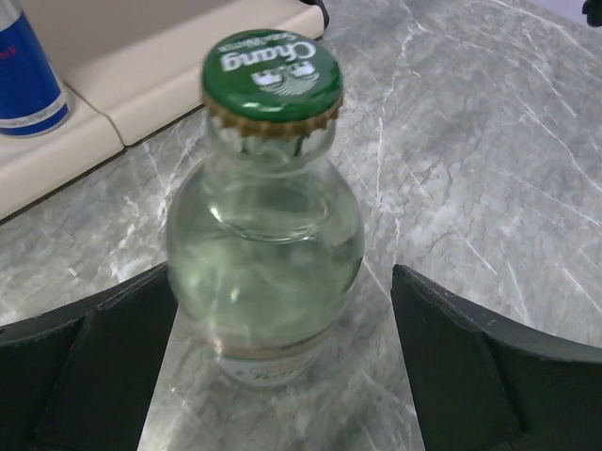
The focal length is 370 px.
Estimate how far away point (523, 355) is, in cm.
6.3
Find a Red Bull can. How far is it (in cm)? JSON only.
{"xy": [34, 105], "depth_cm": 22.2}
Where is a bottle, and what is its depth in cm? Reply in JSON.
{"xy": [266, 225], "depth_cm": 9.1}
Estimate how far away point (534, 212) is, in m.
0.277
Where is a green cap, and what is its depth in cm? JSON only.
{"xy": [273, 84], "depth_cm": 6.4}
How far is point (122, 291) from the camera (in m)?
0.107
